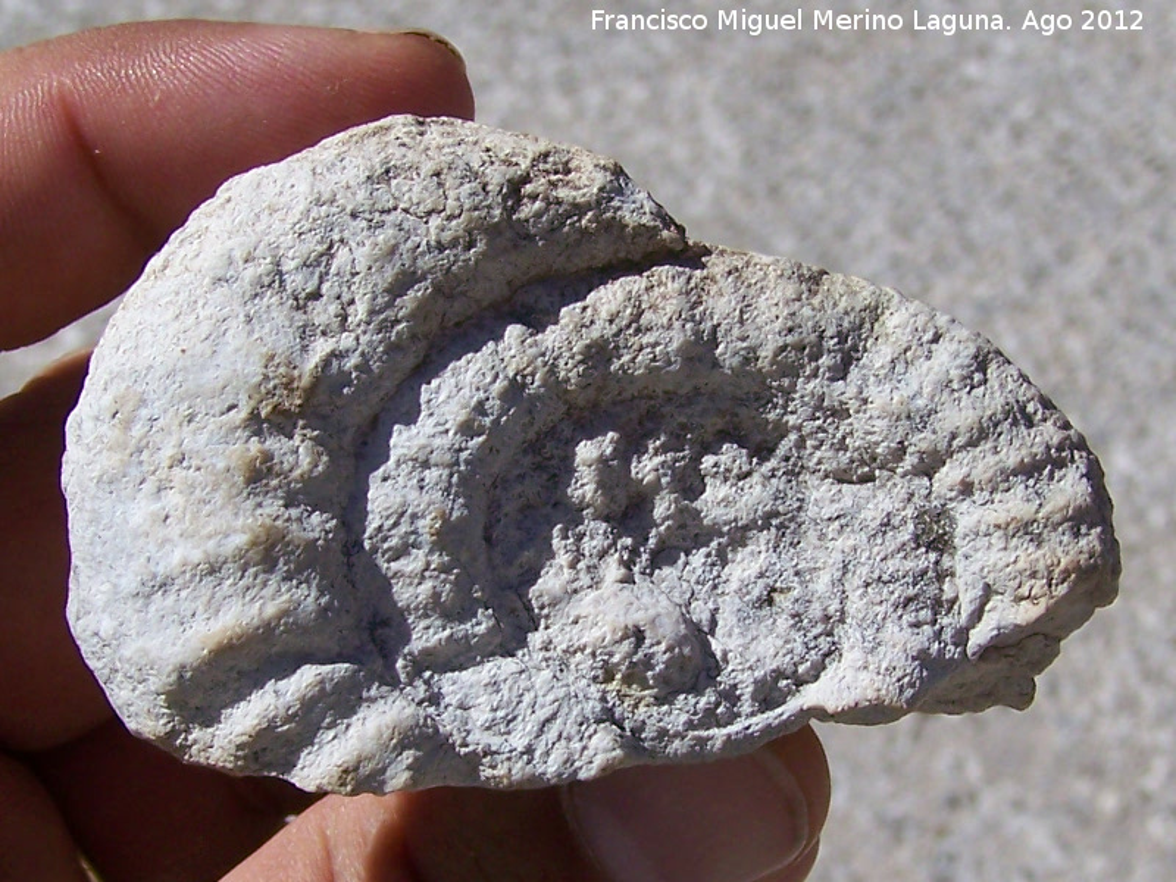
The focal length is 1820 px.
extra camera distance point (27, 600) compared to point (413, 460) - 4.6 centimeters
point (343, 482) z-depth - 12.1 centimeters
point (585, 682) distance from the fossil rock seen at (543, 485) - 1.4 centimeters
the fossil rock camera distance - 12.4 centimeters
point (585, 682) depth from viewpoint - 12.2 centimeters
